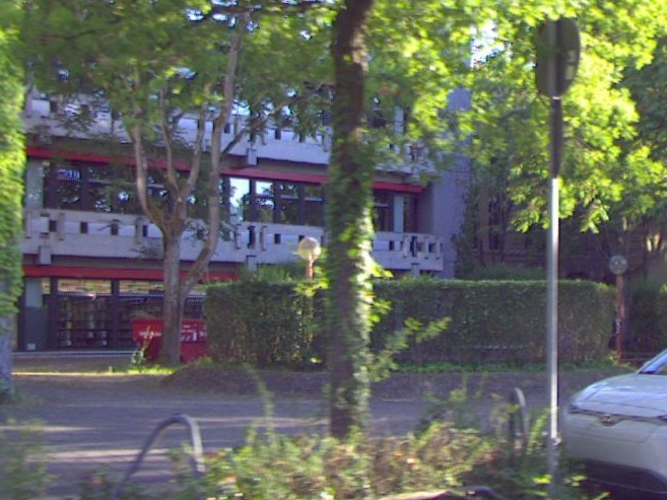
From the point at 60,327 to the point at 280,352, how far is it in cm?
2141

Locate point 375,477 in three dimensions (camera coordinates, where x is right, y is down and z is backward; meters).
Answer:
(0.29, 1.54, -6.96)

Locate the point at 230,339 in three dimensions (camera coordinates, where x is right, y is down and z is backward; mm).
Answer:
(-2186, 1853, -21466)

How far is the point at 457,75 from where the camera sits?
10.2 metres

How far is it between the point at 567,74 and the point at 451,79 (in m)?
2.35

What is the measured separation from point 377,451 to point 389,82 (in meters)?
5.85

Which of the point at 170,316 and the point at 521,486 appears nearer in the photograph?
the point at 521,486

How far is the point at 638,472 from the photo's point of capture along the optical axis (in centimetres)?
775

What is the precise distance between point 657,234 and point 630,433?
1770 inches

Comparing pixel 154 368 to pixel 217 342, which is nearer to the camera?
pixel 217 342

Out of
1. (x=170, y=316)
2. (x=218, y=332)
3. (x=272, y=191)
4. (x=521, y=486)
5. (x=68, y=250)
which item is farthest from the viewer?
(x=272, y=191)

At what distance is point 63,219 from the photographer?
38.3 metres

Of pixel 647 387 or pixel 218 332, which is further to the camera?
pixel 218 332

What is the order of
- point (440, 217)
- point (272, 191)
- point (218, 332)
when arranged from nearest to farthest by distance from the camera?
point (218, 332), point (272, 191), point (440, 217)

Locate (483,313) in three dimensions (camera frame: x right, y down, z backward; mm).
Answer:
(3062, 1267, -20248)

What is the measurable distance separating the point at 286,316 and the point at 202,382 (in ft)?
6.92

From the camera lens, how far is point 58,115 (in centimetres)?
3739

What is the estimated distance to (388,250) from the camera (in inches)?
1773

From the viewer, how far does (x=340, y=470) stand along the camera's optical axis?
6529mm

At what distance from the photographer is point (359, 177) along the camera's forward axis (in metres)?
7.47

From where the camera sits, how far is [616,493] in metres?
8.62

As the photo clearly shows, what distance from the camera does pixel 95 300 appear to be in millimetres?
40090

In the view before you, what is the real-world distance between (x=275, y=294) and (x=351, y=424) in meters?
13.0
